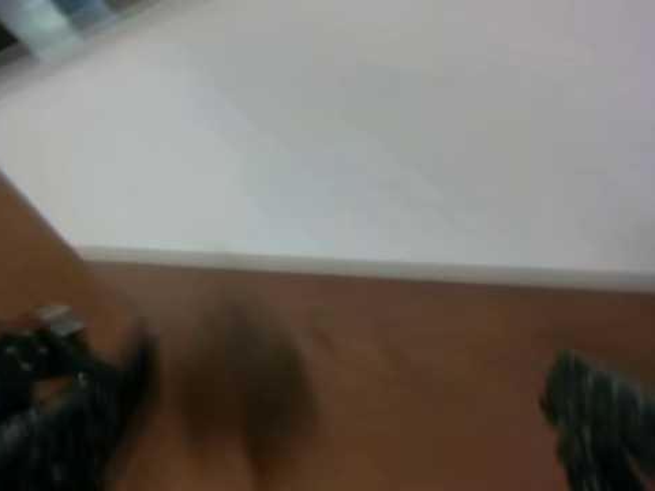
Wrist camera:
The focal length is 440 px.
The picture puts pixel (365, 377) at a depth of 45 centimetres.
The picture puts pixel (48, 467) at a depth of 8 centimetres.
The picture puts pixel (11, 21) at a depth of 58 centimetres.
